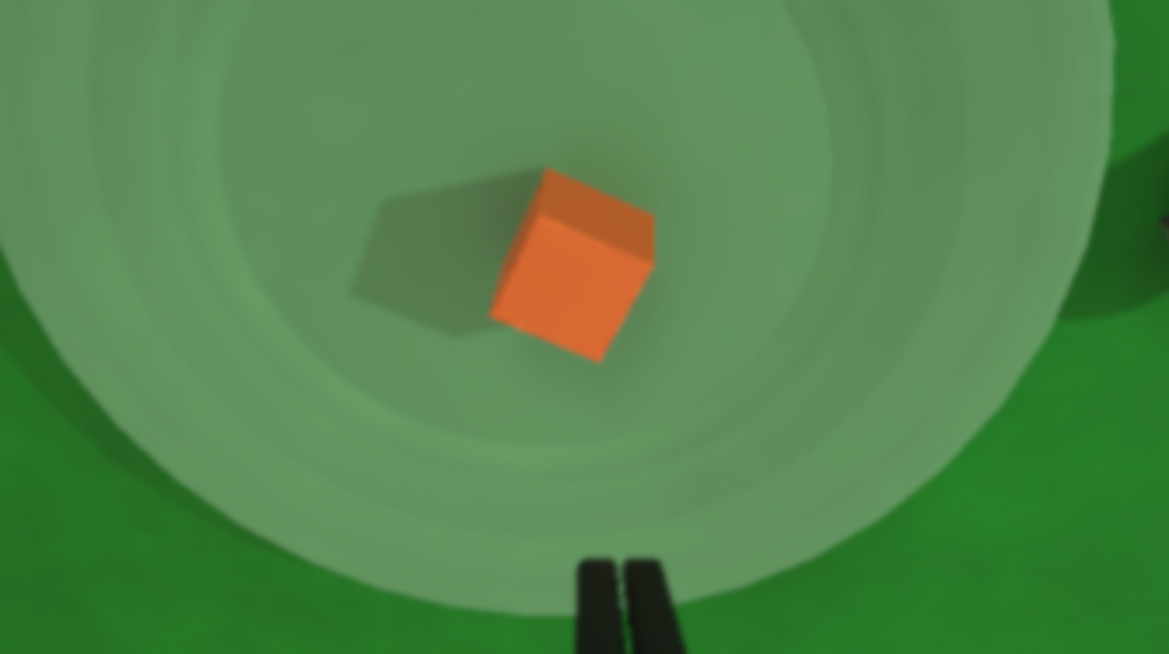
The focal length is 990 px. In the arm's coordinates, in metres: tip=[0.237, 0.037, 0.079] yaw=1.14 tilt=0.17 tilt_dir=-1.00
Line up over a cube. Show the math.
Cube: pixel (575, 267)
Going straight down, the gripper lands at: (630, 292)
Offset right in the image ~ -0.013 m
Offset up in the image ~ 0.006 m
Image right, in the arm's axes = (cos(yaw), sin(yaw)) = (cos(1.14), sin(1.14)) = (0.418, 0.909)
Image up, in the arm's axes = (-sin(yaw), cos(yaw)) = (-0.909, 0.418)
Move = offset right * image right + offset up * image up = -0.013 * (0.418, 0.909) + 0.006 * (-0.909, 0.418) = (-0.011, -0.009) m
New position = tip + move = (0.237, 0.037) + (-0.011, -0.009) = (0.226, 0.028) m
Length of the move = sqrt((-0.011)**2 + (-0.009)**2) = 0.014 m
Lined up before moving (within 0.02 m)? 0.014 < 0.02, so yes
